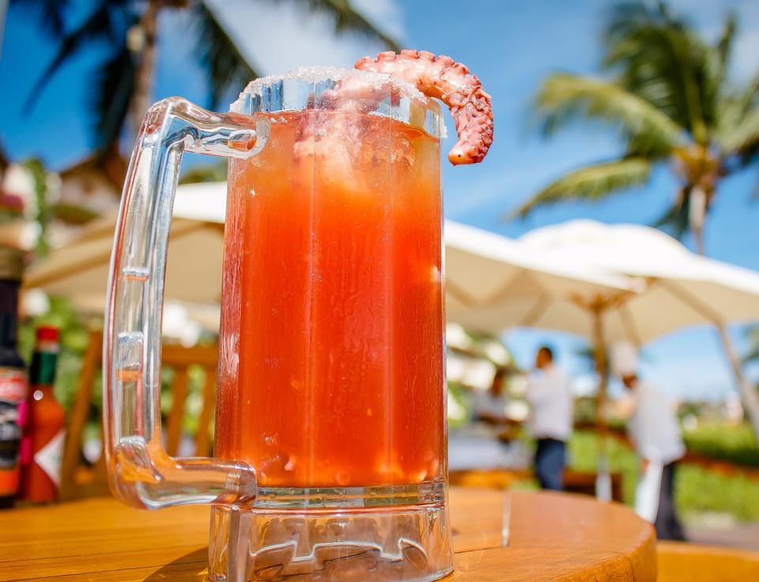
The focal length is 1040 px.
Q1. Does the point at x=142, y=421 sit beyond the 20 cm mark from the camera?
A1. yes

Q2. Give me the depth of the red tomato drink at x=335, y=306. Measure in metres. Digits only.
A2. 0.339

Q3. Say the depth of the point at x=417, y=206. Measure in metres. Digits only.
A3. 0.364

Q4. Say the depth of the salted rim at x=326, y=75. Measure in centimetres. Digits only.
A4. 35.9

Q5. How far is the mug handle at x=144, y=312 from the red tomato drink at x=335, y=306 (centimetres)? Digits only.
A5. 6.2

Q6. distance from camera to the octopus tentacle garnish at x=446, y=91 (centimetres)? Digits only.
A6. 37.1

